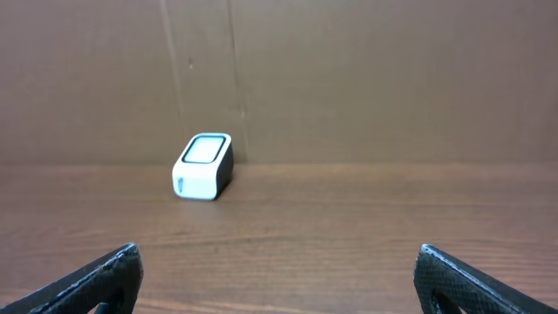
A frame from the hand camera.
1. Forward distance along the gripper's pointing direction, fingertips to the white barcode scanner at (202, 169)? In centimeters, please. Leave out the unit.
37.9
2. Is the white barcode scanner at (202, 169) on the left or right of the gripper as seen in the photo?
left
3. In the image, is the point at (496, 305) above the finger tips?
no
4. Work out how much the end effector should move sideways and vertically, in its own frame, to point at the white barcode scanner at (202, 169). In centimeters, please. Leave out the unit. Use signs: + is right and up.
[-13.5, -16.3]
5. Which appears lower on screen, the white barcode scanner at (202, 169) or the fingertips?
the fingertips
